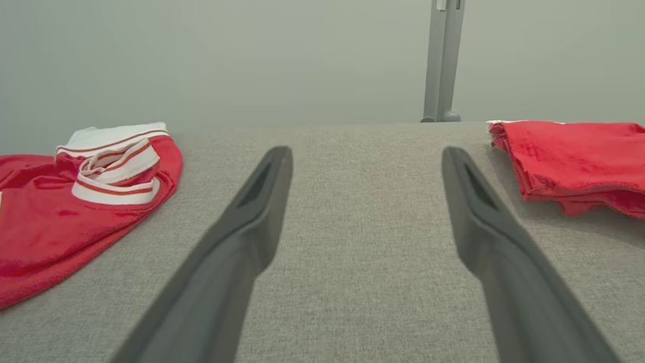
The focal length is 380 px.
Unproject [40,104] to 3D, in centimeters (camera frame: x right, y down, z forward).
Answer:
(-58.7, -16.1, 81.3)

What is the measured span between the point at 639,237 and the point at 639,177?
0.054 metres

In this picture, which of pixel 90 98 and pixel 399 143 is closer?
pixel 399 143

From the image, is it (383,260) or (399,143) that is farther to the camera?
(399,143)

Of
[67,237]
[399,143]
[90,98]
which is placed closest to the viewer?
[67,237]

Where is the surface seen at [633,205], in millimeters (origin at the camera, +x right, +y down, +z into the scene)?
(238, 20, 270)

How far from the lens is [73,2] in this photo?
702mm

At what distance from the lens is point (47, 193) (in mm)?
350

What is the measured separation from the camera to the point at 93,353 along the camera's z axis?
247 mm

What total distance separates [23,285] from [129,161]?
117 millimetres

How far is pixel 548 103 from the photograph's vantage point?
0.812m

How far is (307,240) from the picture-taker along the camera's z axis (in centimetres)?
30.9

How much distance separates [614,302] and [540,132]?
15.1 centimetres

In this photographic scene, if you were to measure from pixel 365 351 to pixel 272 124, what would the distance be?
65.7 cm

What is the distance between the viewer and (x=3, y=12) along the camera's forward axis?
28.05 inches

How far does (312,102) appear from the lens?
80.8cm

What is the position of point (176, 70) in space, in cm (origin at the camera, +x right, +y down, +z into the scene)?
(-29.4, -22.7, 77.2)

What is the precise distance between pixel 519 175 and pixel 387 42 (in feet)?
1.679

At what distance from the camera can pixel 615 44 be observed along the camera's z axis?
73.4 cm

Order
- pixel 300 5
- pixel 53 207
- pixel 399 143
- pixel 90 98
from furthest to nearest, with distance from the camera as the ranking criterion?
pixel 90 98 > pixel 300 5 > pixel 399 143 > pixel 53 207

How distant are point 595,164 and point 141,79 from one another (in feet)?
2.613

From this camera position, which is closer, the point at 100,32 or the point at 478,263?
the point at 478,263

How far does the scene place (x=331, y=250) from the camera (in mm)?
299
